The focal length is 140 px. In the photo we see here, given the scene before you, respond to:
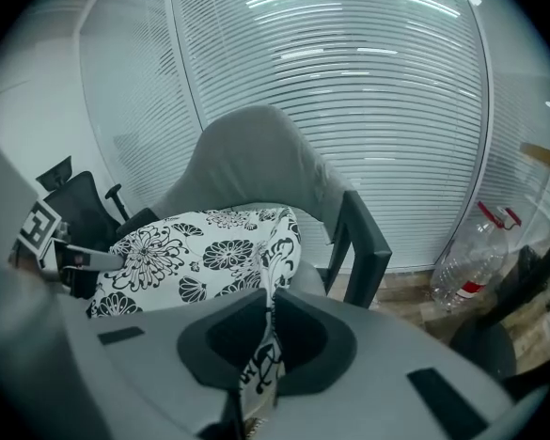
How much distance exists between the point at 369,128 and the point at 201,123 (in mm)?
574

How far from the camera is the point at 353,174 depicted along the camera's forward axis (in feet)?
1.407

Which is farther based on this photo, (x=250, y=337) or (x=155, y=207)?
(x=155, y=207)

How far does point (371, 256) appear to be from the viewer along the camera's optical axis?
0.273 ft

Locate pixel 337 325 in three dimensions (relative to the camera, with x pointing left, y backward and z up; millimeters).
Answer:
(-31, -57, -53)

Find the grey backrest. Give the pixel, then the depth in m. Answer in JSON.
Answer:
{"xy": [256, 157], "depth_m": 0.350}

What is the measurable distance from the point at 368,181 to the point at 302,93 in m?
0.351

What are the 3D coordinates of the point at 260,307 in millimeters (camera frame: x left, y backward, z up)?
(11, -95, -65)

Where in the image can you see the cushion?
(200, 251)

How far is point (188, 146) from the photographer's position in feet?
1.671

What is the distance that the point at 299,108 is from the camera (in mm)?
362

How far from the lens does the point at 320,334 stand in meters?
0.060

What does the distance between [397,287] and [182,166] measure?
1209 mm

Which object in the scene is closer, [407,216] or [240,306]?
[240,306]

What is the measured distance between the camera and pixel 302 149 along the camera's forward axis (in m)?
0.272

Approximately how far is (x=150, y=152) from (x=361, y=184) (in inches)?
38.51

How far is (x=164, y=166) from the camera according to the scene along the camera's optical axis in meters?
0.593

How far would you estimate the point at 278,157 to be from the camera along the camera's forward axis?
32.0cm

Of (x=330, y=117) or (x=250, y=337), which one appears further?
(x=330, y=117)
